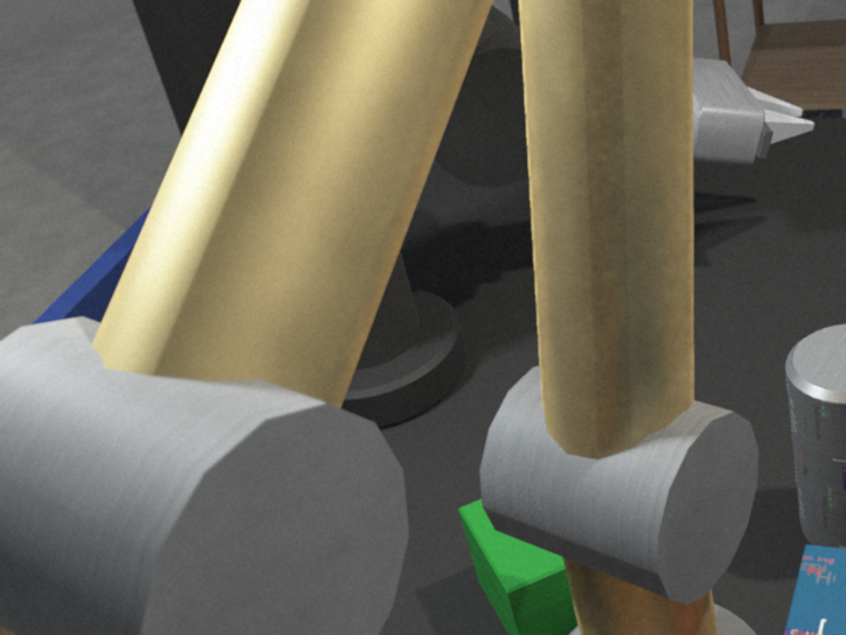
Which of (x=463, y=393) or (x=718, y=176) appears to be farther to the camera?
(x=718, y=176)

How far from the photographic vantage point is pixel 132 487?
0.979 feet

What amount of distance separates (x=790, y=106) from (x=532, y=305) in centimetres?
23.8

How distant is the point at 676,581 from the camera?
0.58m

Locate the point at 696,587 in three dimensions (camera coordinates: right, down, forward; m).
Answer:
(0.118, 0.117, 0.597)

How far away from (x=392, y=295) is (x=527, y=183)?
293 millimetres

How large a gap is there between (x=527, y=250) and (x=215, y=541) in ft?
2.71

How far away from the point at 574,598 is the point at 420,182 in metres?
0.34

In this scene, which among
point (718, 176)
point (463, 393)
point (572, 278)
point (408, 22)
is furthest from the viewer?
point (718, 176)

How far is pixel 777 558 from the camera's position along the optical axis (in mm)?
784

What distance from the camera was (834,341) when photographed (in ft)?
2.42

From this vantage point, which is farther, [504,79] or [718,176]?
[718,176]

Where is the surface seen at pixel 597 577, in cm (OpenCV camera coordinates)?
(7.8, 11.6, 61.6)

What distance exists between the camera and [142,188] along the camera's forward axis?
2.93m

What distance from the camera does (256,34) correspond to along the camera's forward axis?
1.179ft

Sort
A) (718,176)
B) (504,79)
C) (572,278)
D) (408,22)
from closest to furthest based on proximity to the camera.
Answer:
(408,22) → (572,278) → (504,79) → (718,176)

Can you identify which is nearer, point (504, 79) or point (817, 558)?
point (817, 558)

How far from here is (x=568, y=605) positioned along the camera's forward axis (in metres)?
0.74

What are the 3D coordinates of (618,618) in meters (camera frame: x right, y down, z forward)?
(0.089, 0.137, 0.628)

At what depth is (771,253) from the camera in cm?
102.9

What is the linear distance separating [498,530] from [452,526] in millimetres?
235

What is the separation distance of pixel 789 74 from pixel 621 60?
72.68 inches

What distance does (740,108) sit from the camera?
933 mm
